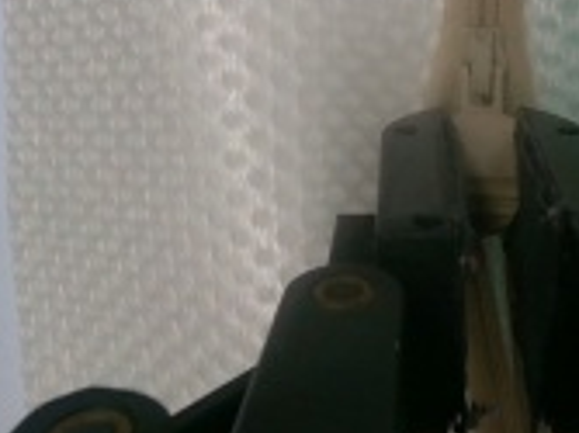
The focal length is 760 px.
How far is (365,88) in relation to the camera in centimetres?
11.1

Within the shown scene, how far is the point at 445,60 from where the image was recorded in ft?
0.334

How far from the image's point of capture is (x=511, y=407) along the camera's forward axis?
97 millimetres

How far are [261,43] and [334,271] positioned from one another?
0.193 ft

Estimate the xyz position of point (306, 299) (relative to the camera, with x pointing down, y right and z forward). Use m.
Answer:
(0.008, 0.002, 0.072)

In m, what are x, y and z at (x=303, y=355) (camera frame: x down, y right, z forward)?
(0.011, 0.001, 0.065)

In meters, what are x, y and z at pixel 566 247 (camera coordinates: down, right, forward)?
(0.003, 0.027, 0.071)

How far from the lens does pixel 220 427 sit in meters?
0.070

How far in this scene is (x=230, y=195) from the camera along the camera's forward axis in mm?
128

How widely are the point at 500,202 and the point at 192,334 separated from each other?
0.194 ft

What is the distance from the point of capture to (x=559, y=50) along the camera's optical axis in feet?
0.322

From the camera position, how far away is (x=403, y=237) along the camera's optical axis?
0.248 feet

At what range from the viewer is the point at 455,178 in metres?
0.085

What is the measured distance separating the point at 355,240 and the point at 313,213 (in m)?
0.038

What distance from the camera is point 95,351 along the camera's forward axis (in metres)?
0.143
